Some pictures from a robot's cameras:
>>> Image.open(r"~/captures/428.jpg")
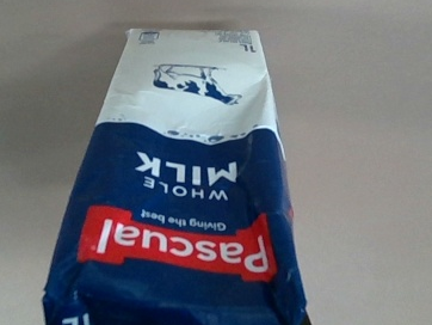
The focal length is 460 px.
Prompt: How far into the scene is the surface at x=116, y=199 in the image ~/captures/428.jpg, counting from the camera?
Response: Approx. 14.0 centimetres

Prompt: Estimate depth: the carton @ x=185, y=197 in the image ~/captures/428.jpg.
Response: Approx. 14.6 centimetres

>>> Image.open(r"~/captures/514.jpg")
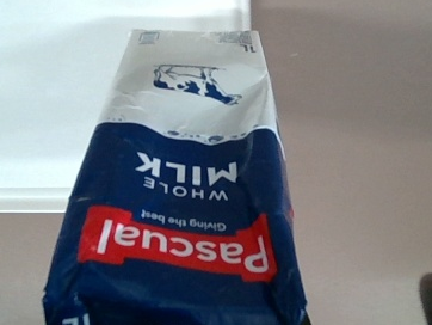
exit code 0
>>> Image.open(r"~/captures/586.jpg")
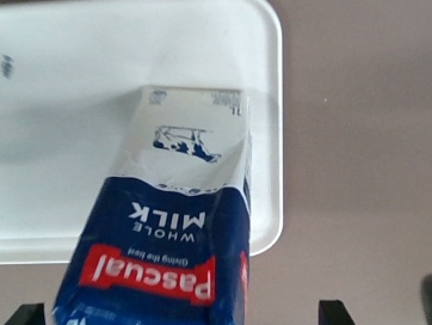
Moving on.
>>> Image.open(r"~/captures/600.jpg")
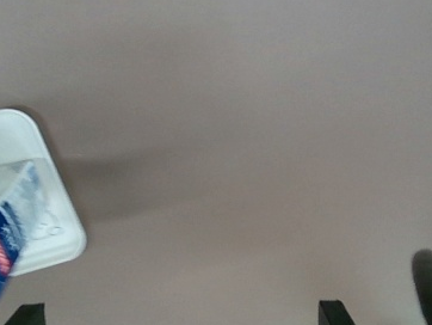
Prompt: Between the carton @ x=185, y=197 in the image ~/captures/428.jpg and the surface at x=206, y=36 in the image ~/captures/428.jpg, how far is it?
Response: Approx. 12.4 centimetres

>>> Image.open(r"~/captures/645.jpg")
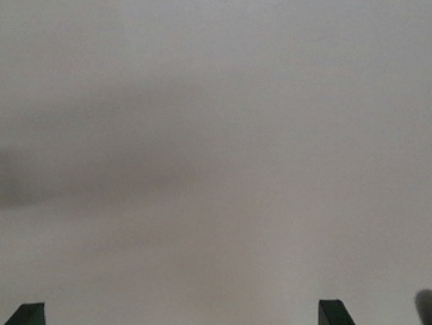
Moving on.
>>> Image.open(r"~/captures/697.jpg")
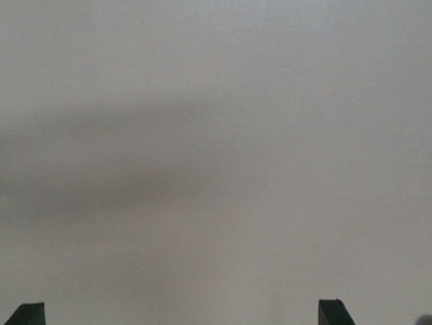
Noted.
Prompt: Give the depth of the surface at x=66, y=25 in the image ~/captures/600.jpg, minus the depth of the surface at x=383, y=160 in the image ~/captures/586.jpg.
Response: 17.3 centimetres

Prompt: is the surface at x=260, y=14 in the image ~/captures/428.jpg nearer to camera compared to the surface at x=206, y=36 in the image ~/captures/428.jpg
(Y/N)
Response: N

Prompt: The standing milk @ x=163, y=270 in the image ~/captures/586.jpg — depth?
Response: Approx. 18.2 centimetres

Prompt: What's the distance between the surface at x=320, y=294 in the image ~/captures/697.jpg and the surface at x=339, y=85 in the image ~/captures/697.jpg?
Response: Approx. 31.3 centimetres

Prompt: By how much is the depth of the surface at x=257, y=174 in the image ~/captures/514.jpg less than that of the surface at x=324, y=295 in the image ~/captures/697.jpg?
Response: 54.3 centimetres

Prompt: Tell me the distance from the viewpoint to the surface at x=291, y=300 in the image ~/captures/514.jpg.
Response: Approx. 12.6 centimetres

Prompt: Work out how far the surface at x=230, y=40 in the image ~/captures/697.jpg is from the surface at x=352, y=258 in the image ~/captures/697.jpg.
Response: Approx. 36.2 centimetres

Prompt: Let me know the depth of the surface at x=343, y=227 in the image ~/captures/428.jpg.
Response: Approx. 41.3 centimetres

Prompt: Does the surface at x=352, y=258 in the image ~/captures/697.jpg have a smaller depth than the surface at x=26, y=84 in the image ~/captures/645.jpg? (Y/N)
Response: N

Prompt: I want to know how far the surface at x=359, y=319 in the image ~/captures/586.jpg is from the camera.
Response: Approx. 44.3 centimetres

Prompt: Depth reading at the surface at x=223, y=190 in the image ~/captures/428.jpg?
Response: Approx. 15.1 centimetres

